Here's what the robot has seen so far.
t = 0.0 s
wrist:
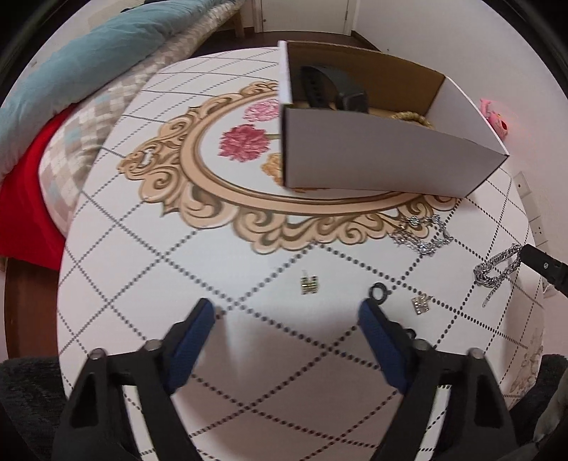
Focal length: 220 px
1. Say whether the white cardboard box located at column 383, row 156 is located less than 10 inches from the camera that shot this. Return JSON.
{"value": true}
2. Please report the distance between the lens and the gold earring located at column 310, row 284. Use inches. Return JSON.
{"value_in": 5.1}
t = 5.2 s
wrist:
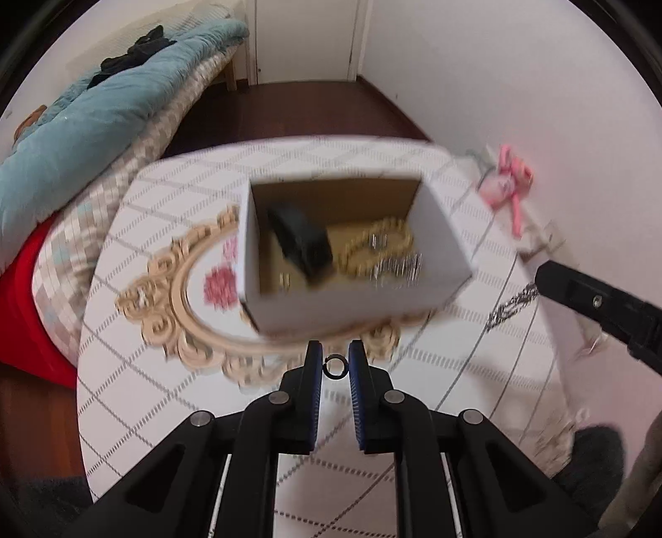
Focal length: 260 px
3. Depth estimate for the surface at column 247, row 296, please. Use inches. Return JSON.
{"value_in": 6.3}
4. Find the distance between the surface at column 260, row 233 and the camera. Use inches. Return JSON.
{"value_in": 10.2}
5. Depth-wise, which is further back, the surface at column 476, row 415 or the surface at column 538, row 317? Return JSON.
{"value": "surface at column 538, row 317"}
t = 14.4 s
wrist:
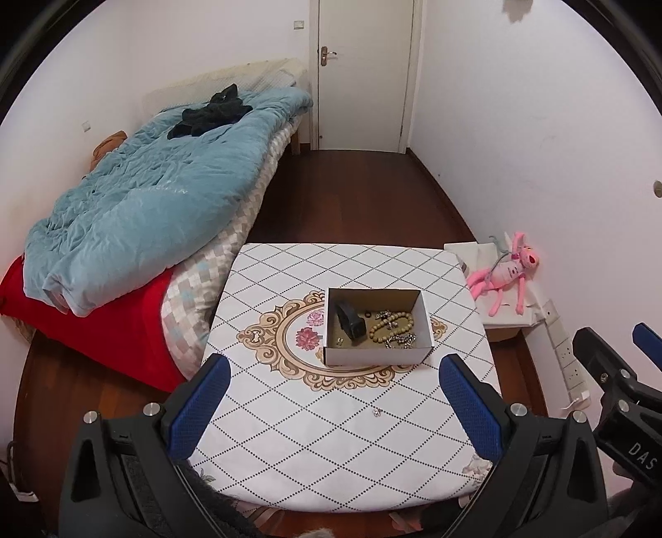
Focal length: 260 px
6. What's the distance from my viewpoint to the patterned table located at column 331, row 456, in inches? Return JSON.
{"value_in": 12.6}
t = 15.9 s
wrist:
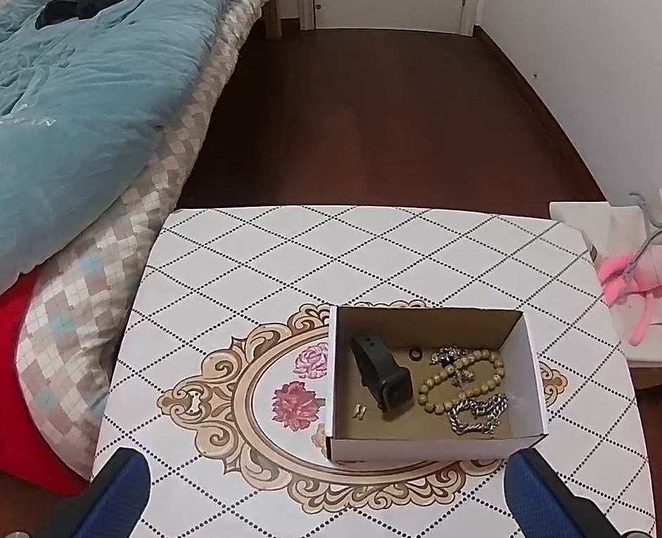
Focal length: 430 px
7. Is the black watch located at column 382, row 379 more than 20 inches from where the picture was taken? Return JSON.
{"value": false}
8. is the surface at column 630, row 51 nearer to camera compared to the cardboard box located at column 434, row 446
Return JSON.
{"value": false}
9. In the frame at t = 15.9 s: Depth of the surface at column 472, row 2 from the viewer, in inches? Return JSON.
{"value_in": 75.1}
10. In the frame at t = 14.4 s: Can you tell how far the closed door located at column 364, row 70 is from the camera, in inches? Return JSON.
{"value_in": 62.6}
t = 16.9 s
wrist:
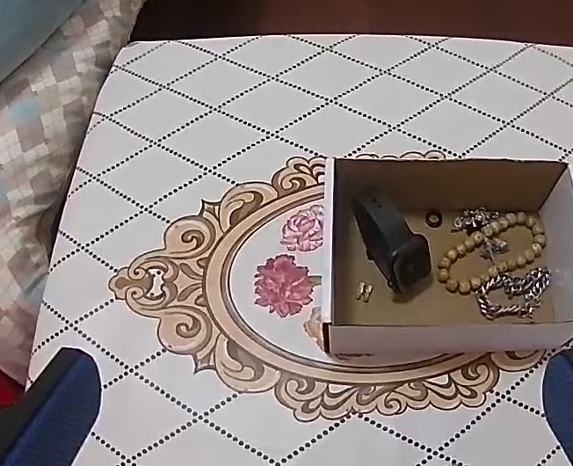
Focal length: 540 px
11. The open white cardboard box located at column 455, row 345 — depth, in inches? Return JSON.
{"value_in": 13.4}
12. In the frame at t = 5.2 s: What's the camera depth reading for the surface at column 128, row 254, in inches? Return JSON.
{"value_in": 9.5}
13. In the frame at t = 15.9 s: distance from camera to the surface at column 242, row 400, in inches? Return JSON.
{"value_in": 15.2}
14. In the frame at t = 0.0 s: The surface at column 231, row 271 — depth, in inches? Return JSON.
{"value_in": 5.2}
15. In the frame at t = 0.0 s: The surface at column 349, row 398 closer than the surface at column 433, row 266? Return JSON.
{"value": true}
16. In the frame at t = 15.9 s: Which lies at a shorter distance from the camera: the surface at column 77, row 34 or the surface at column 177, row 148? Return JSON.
{"value": "surface at column 177, row 148"}
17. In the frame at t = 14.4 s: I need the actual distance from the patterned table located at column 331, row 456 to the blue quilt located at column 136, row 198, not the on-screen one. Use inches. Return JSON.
{"value_in": 27.0}
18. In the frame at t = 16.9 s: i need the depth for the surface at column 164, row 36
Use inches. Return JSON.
{"value_in": 46.0}
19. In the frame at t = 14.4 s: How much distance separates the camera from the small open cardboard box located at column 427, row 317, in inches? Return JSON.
{"value_in": 16.1}
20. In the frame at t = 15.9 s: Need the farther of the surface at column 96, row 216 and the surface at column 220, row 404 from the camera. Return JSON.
{"value": "surface at column 96, row 216"}
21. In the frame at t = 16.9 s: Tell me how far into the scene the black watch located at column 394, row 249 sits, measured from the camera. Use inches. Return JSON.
{"value_in": 13.8}
